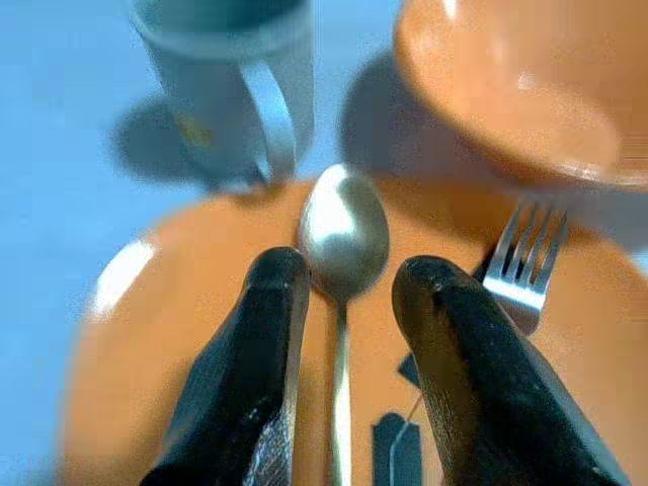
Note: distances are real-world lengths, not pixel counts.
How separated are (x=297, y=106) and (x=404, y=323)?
0.13 metres

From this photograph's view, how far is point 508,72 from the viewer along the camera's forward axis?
246 millimetres

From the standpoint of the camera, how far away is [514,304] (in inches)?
6.01

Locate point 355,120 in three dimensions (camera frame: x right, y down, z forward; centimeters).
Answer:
(1.7, -6.6, 23.4)

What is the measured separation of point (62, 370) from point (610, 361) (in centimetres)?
20.5

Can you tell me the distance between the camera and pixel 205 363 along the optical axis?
0.214 feet

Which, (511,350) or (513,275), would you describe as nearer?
(511,350)

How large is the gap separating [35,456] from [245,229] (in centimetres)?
10.9

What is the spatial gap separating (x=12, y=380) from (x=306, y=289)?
13.4cm

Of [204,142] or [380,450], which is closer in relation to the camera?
[380,450]

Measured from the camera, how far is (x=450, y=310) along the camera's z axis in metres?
0.07

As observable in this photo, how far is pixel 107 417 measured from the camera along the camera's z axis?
0.14 metres

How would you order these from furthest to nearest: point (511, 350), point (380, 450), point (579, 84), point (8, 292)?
point (579, 84) → point (8, 292) → point (380, 450) → point (511, 350)

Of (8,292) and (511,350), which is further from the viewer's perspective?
(8,292)

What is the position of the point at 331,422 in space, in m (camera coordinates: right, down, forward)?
(0.002, 0.064, 0.141)

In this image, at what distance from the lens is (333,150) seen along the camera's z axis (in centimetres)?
22.2

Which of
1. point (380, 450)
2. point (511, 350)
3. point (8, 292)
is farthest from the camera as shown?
point (8, 292)

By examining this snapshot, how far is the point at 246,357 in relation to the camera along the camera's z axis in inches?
2.45

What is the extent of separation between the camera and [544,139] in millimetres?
227

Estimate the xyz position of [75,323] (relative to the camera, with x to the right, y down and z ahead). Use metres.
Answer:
(-0.101, 0.035, 0.165)

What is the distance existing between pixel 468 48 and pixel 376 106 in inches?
2.43

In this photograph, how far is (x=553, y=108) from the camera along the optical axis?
23.9cm

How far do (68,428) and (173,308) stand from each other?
51 millimetres
